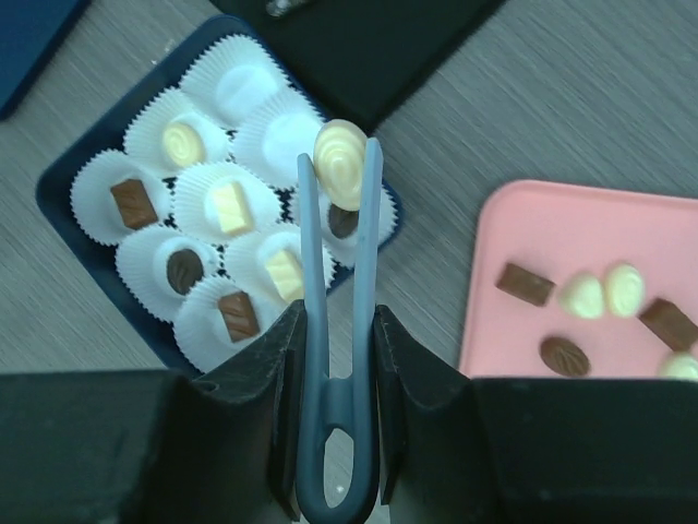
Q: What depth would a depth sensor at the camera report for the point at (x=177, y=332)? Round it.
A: Roughly 12 in from the viewpoint.
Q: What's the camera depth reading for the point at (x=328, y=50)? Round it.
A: 12 in, roughly.
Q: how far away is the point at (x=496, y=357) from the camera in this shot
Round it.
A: Estimated at 12 in.
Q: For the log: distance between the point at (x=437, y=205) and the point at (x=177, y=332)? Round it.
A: About 8 in.
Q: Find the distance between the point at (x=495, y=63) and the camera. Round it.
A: It's about 12 in away.
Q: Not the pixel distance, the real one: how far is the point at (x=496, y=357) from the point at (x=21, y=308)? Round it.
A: The distance is about 15 in.
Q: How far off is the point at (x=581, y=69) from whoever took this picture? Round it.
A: Depth: 12 in.
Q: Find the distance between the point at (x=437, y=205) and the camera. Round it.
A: The point at (x=437, y=205) sits about 12 in away.
